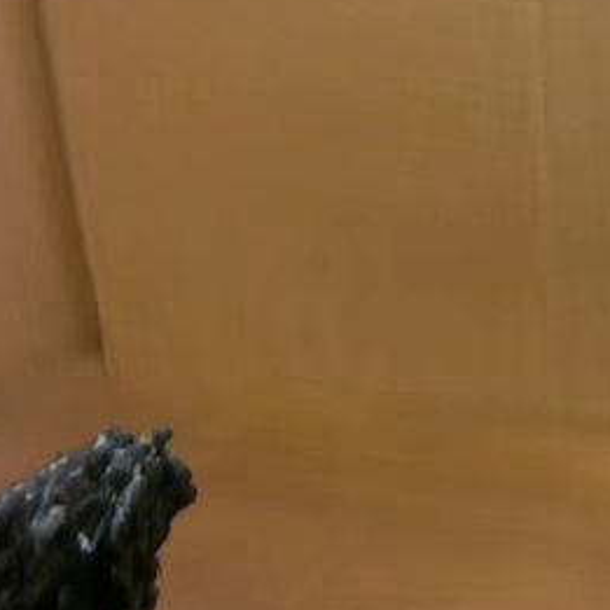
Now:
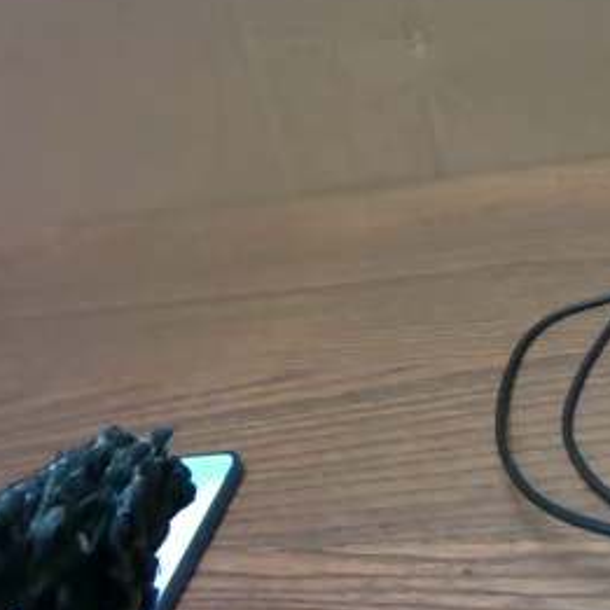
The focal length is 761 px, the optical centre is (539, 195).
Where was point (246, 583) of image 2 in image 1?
out of view
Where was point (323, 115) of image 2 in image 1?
[595, 354]
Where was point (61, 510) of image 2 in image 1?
on the gripper
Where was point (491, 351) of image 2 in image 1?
out of view
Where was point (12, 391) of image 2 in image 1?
[337, 553]
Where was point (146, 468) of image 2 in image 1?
on the gripper
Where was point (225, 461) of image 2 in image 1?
out of view
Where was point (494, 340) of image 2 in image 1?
out of view
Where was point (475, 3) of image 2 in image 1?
out of view
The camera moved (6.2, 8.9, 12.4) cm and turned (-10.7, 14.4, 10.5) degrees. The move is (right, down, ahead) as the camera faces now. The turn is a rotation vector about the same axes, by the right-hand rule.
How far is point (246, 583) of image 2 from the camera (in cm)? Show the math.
Match in image 1: out of view, so can't triangulate
Depth by eye ≈ 31.0 cm
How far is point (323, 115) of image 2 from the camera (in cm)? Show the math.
Match in image 1: (595, 354)
Lens distortion: small
With the camera's turn undone = (595, 354) rotated by (10.7, -14.4, -10.5) degrees = (419, 215)
Shift in y = 215 − 115 = 100 px
Pixels from centre = 215 − 195 = 20 px
Depth = (focal length × move down − pixels from centre × move ahead) ÷ shift = (761 × 8.9 − 20 × 12.4) ÷ 100 = (6772.9 − 248) ÷ 100 = 6524.9 ÷ 100 = 65.2 cm
